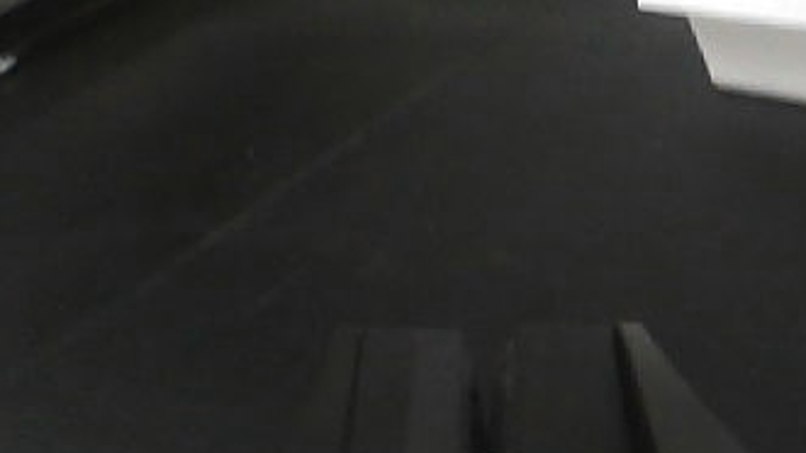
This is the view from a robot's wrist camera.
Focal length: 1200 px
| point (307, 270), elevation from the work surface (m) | 0.000 |
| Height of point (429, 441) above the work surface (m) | 0.199 |
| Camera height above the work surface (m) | 0.262 |
